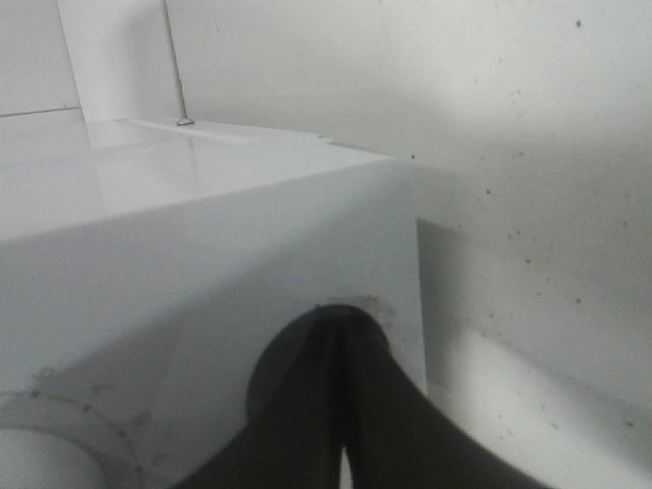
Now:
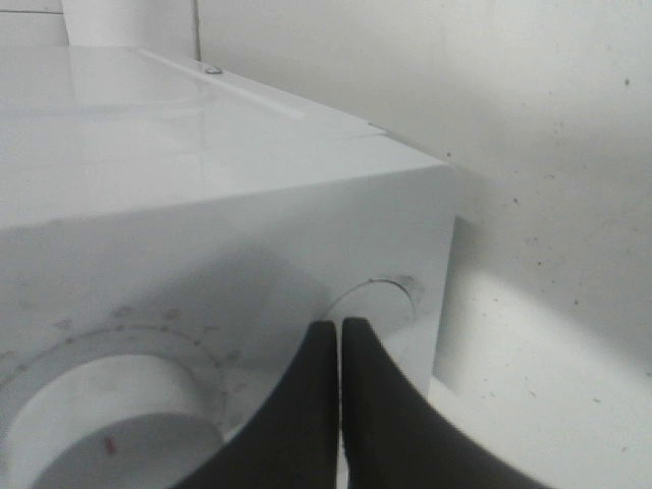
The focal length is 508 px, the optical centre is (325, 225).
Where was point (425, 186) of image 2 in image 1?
[368, 187]
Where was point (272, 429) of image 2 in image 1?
on the gripper
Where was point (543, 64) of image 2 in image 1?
[485, 26]
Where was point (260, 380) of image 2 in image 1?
[190, 447]
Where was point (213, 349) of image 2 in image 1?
[114, 414]
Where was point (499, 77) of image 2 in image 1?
[444, 55]
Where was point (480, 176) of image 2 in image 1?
[447, 172]
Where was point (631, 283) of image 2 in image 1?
[636, 264]
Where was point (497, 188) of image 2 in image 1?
[467, 182]
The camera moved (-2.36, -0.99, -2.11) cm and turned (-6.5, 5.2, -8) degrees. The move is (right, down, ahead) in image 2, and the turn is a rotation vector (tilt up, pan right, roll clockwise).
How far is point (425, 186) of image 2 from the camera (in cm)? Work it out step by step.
Same point in image 1: (368, 187)
Lens distortion: small
Corrected for the turn = (368, 187) rotated by (6.5, -5.2, 8) degrees = (331, 132)
Parallax in x = 331 - 425 = -94 px
Pixels from centre = 331 - 325 = 6 px
Depth = (focal length · move right - pixels from centre · move ahead) / parallax = (508 · (-2.36) - 6 · (-2.11)) / (-94) = (-1198.88 - (-12.66)) / (-94) = -1186.22 / (-94) = 12.6 cm
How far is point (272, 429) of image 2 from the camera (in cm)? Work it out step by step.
Same point in image 1: it moves with the camera, so can't triangulate
Depth ≈ 7.2 cm
